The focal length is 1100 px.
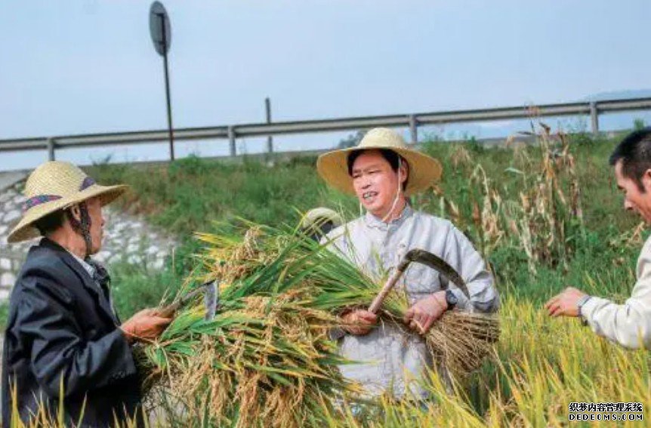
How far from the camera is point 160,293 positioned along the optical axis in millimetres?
10320

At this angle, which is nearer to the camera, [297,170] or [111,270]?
[111,270]

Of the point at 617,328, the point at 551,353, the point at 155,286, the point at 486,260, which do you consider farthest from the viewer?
the point at 155,286

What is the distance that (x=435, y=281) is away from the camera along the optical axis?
12.5ft

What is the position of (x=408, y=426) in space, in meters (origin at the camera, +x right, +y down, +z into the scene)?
(0.25, 0.64, 3.33)

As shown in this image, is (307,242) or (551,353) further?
(551,353)

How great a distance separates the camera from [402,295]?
365cm

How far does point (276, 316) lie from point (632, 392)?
109cm

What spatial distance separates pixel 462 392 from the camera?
12.5 feet

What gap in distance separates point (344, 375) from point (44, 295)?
99cm

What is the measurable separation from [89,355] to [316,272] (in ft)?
2.59

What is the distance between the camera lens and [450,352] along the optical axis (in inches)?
143

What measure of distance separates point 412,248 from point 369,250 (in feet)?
0.79

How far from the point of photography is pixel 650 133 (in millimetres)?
3246

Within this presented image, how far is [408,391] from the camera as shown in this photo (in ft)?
11.7

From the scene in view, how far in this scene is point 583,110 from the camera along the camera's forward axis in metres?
17.1

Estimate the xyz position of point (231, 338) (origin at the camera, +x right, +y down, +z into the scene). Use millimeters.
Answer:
(-288, 382, 3377)

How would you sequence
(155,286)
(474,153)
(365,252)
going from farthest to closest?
1. (474,153)
2. (155,286)
3. (365,252)

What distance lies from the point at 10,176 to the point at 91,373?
48.3ft

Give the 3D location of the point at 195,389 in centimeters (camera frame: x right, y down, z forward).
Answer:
(-40, 55, 342)

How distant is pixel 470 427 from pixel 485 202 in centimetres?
465

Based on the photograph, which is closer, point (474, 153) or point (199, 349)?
point (199, 349)

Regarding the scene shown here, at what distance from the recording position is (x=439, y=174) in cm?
425
